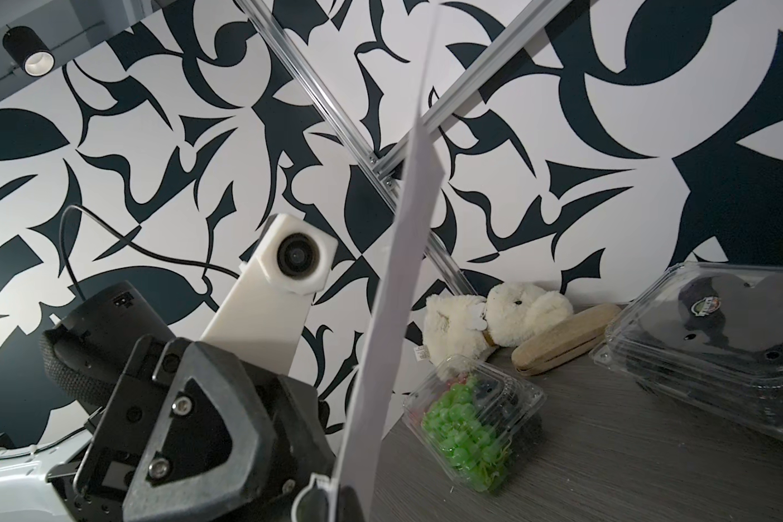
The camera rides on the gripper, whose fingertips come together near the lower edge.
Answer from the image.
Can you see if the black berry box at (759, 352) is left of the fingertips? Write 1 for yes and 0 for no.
0
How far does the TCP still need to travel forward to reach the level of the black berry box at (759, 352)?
7.4 in
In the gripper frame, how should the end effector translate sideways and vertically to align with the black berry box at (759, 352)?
13.4 in right / 3.4 in down
